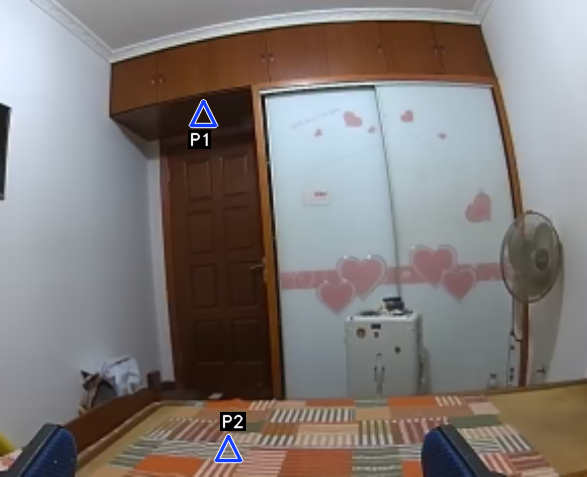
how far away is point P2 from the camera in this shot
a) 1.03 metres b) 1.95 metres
a
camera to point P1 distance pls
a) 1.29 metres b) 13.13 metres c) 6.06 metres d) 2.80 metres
d
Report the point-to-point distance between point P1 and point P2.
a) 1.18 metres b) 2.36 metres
b
